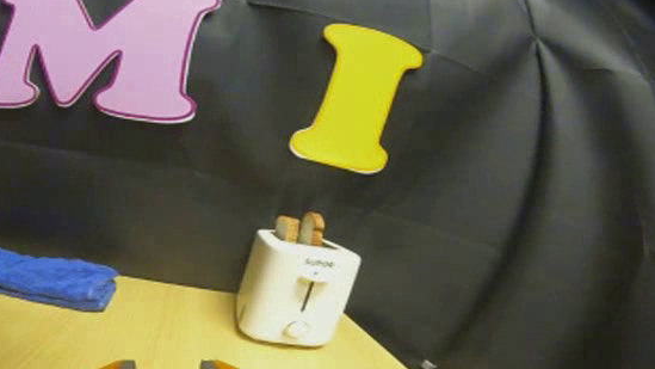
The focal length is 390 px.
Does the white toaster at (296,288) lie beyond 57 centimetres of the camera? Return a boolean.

False

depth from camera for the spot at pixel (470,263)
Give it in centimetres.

68.7 centimetres.

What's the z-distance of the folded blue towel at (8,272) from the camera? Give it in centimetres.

37.0 centimetres.

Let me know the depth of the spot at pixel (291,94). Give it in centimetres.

60.6 centimetres.

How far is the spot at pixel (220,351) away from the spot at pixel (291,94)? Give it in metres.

0.443 metres.

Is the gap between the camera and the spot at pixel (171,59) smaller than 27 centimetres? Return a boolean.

False

